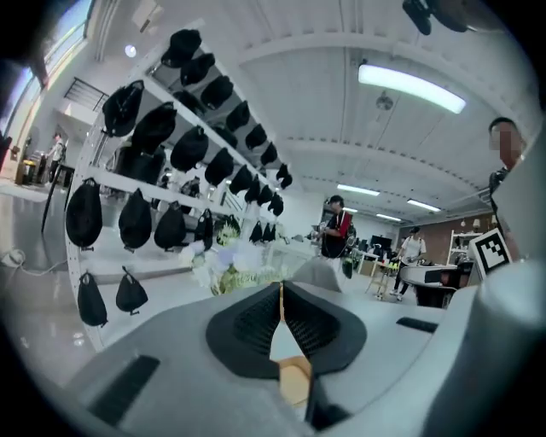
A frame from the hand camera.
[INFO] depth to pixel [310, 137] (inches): 93.4
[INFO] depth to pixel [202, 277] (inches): 7.8
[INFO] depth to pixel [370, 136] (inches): 68.8
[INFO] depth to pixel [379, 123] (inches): 54.4
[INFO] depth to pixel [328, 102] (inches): 56.6
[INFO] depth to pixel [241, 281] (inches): 8.3
